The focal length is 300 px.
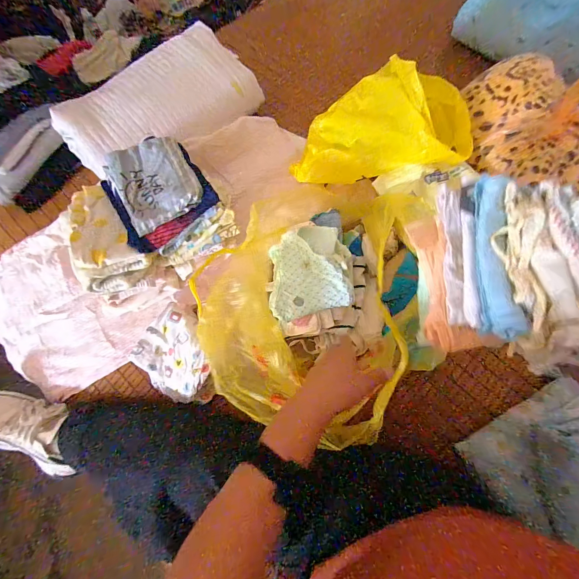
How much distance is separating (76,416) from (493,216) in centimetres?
74.2

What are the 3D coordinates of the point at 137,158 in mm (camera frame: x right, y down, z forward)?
(-264, -227, 526)

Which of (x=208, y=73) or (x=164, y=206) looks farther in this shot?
(x=208, y=73)

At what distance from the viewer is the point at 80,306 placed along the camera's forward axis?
0.637 m

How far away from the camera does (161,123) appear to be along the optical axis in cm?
64.6

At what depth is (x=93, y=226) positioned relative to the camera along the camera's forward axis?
514 mm

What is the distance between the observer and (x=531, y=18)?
0.775 metres

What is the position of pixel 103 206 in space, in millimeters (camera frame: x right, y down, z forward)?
(-343, -153, 558)

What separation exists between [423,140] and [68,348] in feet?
2.560

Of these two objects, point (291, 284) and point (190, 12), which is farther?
point (190, 12)

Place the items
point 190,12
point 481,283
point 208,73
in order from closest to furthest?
point 481,283 → point 208,73 → point 190,12

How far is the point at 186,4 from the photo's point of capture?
3.595ft

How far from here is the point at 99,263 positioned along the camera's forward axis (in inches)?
18.67

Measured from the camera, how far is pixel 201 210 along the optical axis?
0.512 meters

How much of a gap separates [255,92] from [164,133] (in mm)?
253

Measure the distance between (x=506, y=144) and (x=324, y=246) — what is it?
0.385 meters

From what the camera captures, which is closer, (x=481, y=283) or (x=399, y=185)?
(x=481, y=283)

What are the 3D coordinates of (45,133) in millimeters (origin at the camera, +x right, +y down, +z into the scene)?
(-585, -375, 727)

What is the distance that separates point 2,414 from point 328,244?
727 mm

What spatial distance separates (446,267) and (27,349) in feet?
2.702

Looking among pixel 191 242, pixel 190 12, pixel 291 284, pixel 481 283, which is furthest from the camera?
pixel 190 12

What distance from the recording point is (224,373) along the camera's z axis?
1.274ft

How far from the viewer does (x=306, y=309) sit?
1.562 feet
